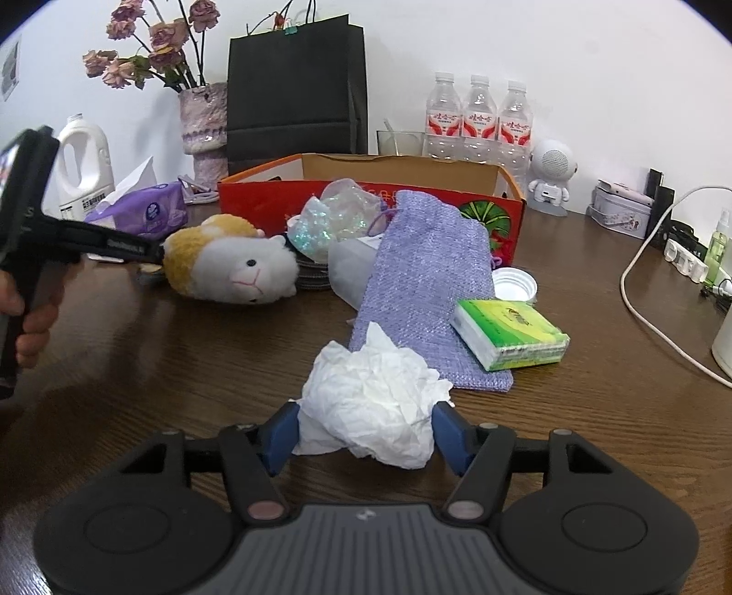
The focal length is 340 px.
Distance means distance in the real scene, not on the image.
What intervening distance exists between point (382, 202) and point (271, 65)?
440 millimetres

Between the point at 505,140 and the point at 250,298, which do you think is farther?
the point at 505,140

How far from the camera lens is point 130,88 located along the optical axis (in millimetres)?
615

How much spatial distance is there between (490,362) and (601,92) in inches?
23.93

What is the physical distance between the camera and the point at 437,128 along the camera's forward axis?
496 millimetres

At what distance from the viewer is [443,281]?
21.6cm

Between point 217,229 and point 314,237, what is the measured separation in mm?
82

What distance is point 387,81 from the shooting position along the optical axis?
511mm

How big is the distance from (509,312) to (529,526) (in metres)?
0.173

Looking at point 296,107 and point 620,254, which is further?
point 296,107

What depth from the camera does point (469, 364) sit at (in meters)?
0.191

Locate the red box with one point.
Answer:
(263, 202)

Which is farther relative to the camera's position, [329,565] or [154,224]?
[154,224]

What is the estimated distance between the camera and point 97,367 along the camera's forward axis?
195 mm

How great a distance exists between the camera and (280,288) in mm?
233

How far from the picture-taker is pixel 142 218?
1.155ft

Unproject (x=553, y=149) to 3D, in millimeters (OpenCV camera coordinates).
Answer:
(305, -297, 445)

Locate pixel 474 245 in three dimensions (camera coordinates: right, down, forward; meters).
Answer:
(0.077, -0.062, 0.236)
